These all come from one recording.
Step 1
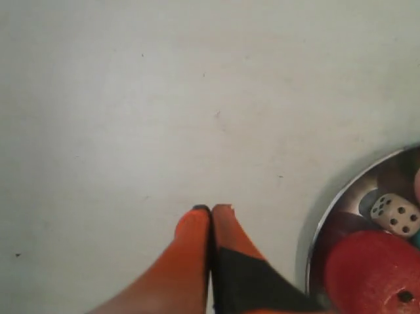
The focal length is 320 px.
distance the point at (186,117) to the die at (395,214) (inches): 7.9
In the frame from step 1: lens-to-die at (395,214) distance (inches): 10.7
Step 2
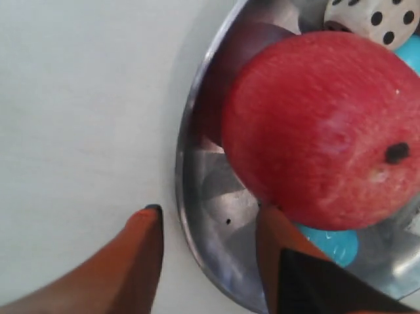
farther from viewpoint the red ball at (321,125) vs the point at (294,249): red ball at (321,125)
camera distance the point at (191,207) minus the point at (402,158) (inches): 2.4
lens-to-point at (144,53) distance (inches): 5.6
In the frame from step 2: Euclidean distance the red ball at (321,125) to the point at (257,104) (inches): 0.9
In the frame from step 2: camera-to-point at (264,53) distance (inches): 4.9
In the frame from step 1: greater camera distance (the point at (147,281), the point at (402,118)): point at (402,118)
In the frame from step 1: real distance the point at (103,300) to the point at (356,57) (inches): 13.2
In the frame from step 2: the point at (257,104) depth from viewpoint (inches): 4.6
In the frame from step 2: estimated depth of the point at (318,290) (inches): 2.7
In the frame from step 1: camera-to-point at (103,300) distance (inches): 12.4
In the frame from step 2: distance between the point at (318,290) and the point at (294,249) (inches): 0.7
